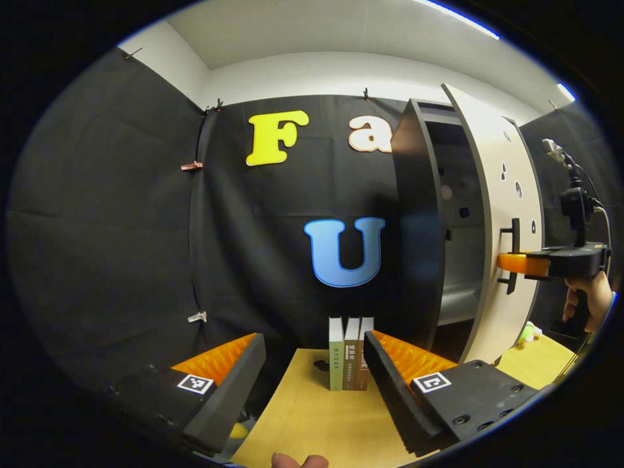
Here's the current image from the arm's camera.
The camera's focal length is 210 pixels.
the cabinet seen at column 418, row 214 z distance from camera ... 513 millimeters
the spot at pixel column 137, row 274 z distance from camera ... 479 millimeters
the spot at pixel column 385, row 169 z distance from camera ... 818 millimeters
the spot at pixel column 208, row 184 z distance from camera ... 825 millimeters
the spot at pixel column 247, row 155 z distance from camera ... 838 millimeters
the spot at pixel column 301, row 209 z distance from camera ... 835 millimeters
